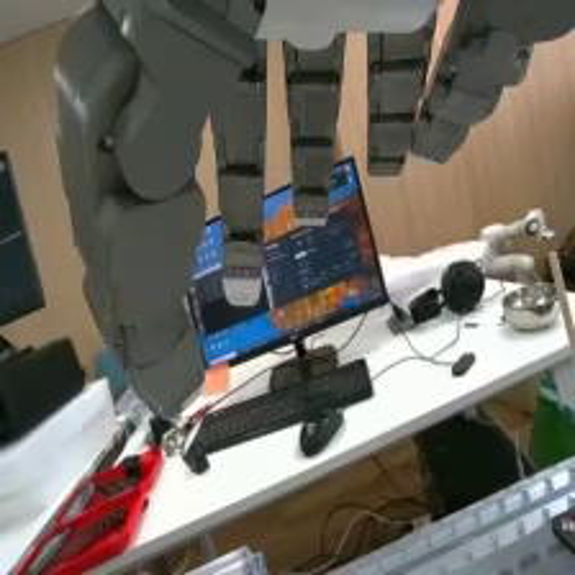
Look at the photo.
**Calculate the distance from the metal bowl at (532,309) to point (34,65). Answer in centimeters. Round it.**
Best guess: 330 cm.

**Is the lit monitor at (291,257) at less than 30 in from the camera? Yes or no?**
No.

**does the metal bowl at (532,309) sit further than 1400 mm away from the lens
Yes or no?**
No.

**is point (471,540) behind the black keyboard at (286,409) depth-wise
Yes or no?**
No.

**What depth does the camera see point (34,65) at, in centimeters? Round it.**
259 cm or so.

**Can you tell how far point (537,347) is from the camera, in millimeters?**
About 684 mm from the camera.

